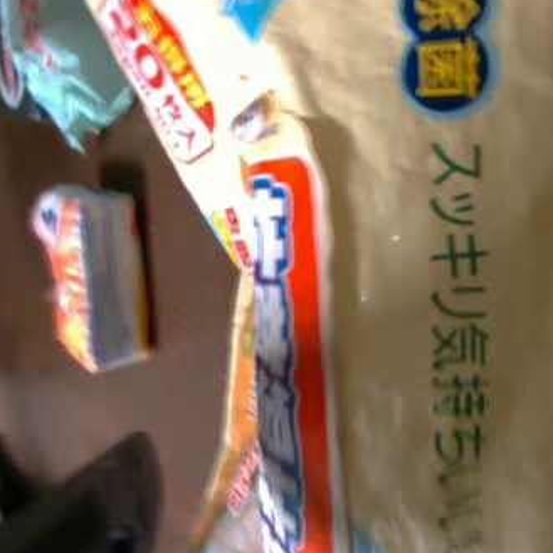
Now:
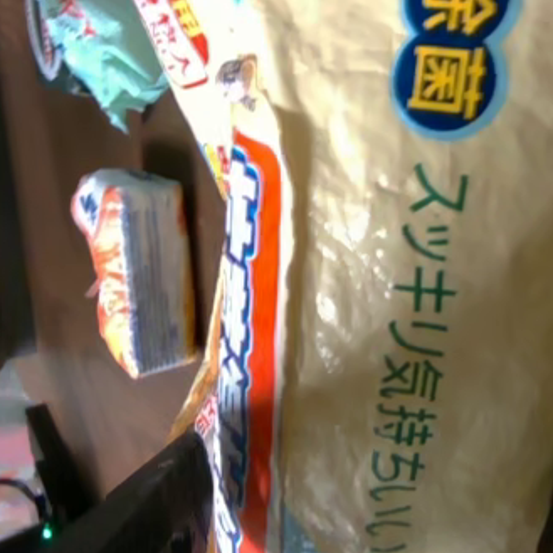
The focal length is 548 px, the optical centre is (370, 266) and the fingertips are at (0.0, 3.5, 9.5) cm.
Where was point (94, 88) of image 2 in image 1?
[55, 114]
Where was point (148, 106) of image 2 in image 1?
[104, 130]
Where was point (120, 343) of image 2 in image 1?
[78, 342]
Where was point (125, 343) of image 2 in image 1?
[83, 341]
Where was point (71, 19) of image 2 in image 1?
[35, 54]
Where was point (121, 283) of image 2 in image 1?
[80, 285]
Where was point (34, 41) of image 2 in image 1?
out of view
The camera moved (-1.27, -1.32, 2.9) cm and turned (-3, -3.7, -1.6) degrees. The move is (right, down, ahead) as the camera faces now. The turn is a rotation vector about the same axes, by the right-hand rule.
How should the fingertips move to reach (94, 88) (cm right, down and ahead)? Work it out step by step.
Same point in image 1: (55, 114)
Lens distortion: small
Corrected for the turn = (55, 114) rotated by (3, 3.7, 1.6) degrees = (100, 80)
Disparity in y = 80 - 88 = -8 px, too small to triangulate
Depth by eye ≈ 17.8 cm
Right of the camera = (x - centre x) * depth / focal length = (94 - 370) * 17.8 / 548 = -9.0 cm
Down from the camera = (y - centre y) * depth / focal length = (88 - 266) * 17.8 / 548 = -5.8 cm
Offset = (right, down, depth) - fingertips = (-9.0, -5.8, 17.8) - (0.0, 3.5, 9.5) = (-9.0, -9.3, 8.3) cm
Would the fingertips close on that exact spot? no
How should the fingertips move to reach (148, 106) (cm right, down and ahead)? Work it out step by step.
Same point in image 1: (104, 130)
Lens distortion: small
Corrected for the turn = (104, 130) rotated by (3, 3.7, 1.6) degrees = (147, 97)
Disparity in y = 97 - 106 = -9 px, too small to triangulate
Depth by eye ≈ 21.8 cm
Right of the camera = (x - centre x) * depth / focal length = (148 - 370) * 21.8 / 548 = -8.8 cm
Down from the camera = (y - centre y) * depth / focal length = (106 - 266) * 21.8 / 548 = -6.4 cm
Offset = (right, down, depth) - fingertips = (-8.8, -6.4, 21.8) - (0.0, 3.5, 9.5) = (-8.8, -9.9, 12.3) cm
Would the fingertips close on that exact spot? no
